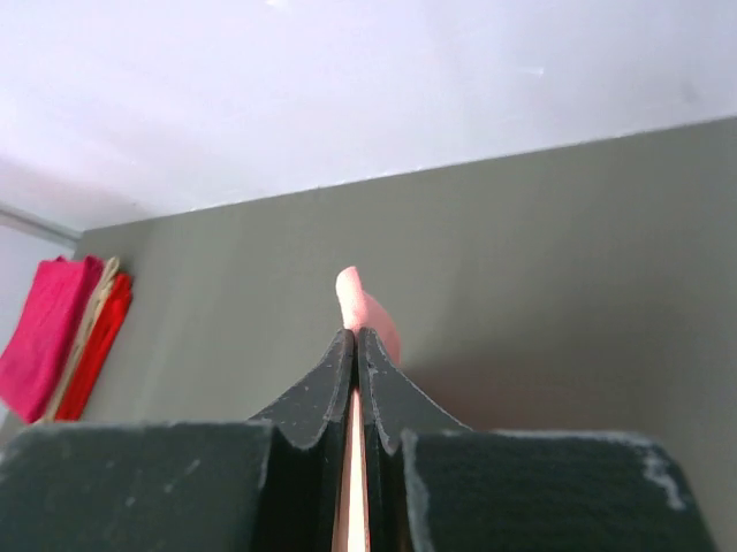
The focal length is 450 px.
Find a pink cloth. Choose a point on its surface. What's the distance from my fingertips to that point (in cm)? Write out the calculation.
Where the fingertips would meet: pixel (357, 341), depth ≈ 14.9 cm
Pink cloth: pixel (35, 357), depth ≈ 57.2 cm
Ahead = object depth - fingertip depth = 57.2 - 14.9 = 42.3 cm
Right of the fingertips ≈ -42.4 cm
Down from the fingertips ≈ 7.9 cm
Straight-line distance = sqrt(ahead^2 + right^2 + down^2) = sqrt(42.3^2 + (-42.4)^2 + 7.9^2) = 60.4 cm
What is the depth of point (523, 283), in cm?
26.8
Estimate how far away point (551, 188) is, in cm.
27.8
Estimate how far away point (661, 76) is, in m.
0.219
